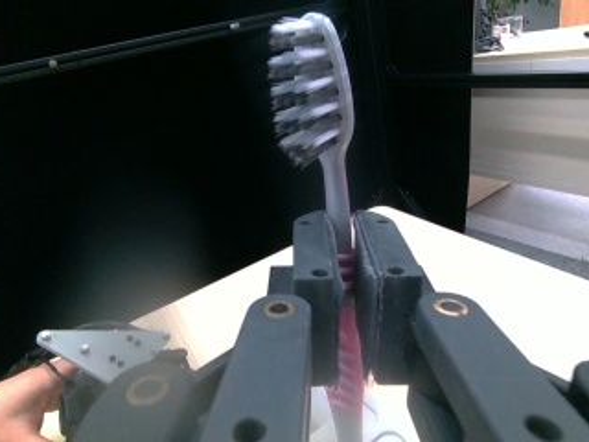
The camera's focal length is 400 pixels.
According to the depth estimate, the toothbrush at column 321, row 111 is 89 mm from the camera.
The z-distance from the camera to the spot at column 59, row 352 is 288 mm.
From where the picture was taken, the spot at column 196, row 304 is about 577 mm away.
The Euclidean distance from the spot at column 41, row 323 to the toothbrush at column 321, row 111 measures 1411 mm.
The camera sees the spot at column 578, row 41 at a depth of 1265 mm.
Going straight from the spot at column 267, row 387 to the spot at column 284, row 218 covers 1461 mm.
